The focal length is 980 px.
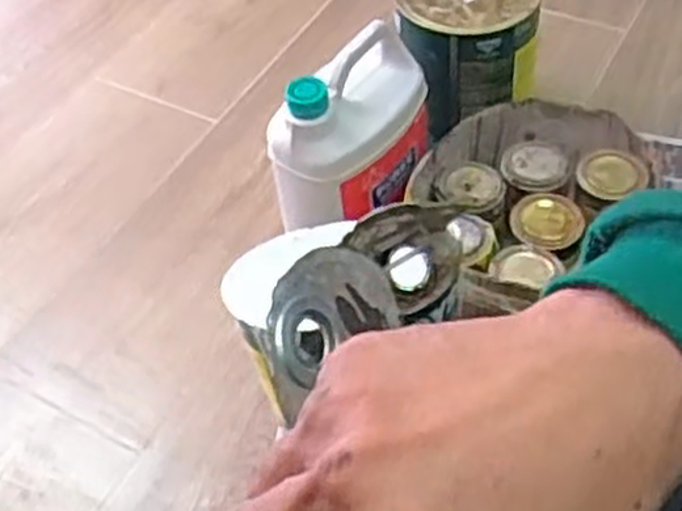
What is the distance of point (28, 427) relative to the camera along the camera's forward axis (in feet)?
3.24

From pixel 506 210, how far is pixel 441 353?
0.80m

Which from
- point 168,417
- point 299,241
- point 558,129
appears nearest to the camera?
point 299,241

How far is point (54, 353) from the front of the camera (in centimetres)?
104.8

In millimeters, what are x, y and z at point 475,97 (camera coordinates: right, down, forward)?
(154, -181, 1105)

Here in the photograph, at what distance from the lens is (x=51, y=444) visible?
98.1 centimetres

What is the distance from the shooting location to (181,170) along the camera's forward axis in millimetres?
1170

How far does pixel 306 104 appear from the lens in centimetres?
91.9

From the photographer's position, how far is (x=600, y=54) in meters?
1.30

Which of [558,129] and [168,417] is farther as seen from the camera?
[558,129]

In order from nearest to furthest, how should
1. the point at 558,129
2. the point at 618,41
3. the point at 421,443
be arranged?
1. the point at 421,443
2. the point at 558,129
3. the point at 618,41

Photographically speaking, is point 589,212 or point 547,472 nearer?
point 547,472

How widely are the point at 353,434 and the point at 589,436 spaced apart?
59 mm

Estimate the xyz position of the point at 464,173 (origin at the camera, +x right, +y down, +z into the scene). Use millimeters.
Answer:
(134, -89, 1049)

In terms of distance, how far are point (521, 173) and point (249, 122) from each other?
1.196 feet

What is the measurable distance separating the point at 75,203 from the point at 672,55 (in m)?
0.81

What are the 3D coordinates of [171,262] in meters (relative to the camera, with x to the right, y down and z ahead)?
(-0.193, 0.006, 1.122)

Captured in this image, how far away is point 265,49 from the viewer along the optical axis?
1.40m

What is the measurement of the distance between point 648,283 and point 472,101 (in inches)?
33.75

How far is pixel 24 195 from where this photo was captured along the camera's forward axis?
123.3cm

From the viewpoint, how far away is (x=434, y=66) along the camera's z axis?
107.1 cm

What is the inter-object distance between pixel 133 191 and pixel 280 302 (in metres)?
0.59

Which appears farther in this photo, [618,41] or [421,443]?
[618,41]
